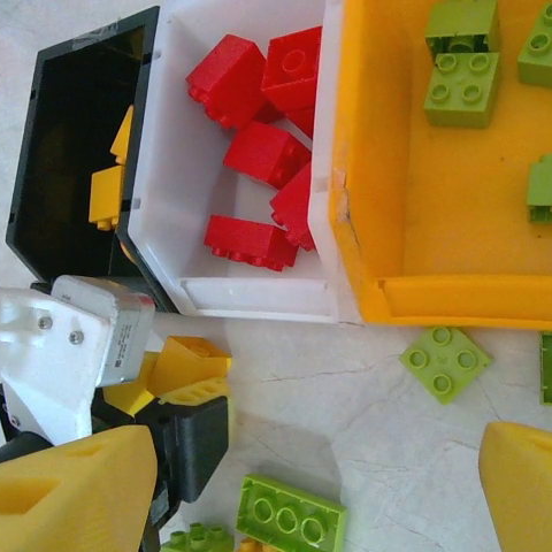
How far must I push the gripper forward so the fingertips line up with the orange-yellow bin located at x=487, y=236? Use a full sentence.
The axial distance from the jaws to the orange-yellow bin located at x=487, y=236 is 5.8 inches.
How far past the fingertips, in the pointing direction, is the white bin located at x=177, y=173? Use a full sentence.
Only counting the approach direction, the white bin located at x=177, y=173 is forward of the fingertip plane by 7.7 inches.
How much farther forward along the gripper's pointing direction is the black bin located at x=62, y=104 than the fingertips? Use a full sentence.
To be level with the black bin located at x=62, y=104, the gripper must still advance 11.1 inches.
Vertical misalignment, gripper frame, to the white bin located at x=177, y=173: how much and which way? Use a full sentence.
Relative to where the jaws point in the wrist view, the white bin located at x=177, y=173 is 0.4 inches up.
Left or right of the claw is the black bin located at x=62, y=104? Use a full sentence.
Relative to the end effector, the black bin located at x=62, y=104 falls on the left.
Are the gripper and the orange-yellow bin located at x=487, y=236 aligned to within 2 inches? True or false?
False
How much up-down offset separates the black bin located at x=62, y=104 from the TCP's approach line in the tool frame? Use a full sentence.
In the gripper frame, the vertical correction needed to align with the black bin located at x=62, y=104 is 1.6 inches up.
